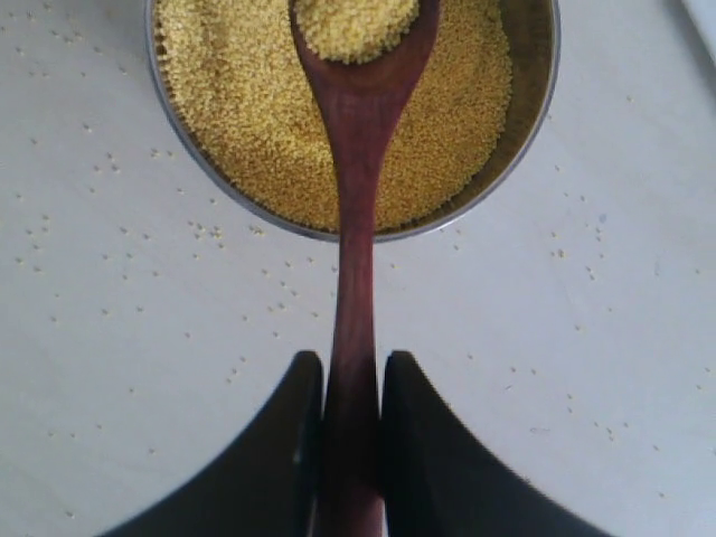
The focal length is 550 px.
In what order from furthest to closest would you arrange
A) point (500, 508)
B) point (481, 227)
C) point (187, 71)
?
point (481, 227) → point (187, 71) → point (500, 508)

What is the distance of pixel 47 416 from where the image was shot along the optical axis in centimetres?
23.3

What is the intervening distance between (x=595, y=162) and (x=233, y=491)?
0.25m

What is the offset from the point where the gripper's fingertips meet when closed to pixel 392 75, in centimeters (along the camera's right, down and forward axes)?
(0.9, -7.2, 1.0)

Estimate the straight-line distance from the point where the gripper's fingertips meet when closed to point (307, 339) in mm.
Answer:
131

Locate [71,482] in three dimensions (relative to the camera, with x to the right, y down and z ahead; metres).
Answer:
(-0.121, 0.100, 0.236)

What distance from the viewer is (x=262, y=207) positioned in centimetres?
19.1

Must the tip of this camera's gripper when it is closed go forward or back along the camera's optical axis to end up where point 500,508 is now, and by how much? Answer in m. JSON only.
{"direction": "back", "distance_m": 0.055}

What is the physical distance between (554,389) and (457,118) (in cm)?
14.5

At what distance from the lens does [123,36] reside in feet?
0.76

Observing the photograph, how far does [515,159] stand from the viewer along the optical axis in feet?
0.63

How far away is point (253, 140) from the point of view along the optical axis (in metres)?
0.19

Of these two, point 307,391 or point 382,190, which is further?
point 382,190

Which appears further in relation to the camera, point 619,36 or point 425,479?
point 619,36

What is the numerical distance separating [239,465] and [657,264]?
0.26m

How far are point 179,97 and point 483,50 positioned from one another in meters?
0.12

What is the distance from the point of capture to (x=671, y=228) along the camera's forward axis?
0.28 m

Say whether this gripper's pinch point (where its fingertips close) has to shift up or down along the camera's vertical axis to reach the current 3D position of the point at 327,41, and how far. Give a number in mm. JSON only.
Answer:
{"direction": "up", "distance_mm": 80}

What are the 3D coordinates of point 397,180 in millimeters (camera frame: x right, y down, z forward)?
(15, -24, 203)

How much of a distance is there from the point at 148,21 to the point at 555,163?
0.612 feet

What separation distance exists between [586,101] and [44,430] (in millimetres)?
284

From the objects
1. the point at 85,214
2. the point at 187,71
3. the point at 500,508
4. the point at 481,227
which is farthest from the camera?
the point at 481,227

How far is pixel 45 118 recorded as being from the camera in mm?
229

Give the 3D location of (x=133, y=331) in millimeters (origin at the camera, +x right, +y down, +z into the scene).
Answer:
(-95, 37, 237)

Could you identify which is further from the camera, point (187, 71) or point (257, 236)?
point (257, 236)

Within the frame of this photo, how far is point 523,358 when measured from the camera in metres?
0.27

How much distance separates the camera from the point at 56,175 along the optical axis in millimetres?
230
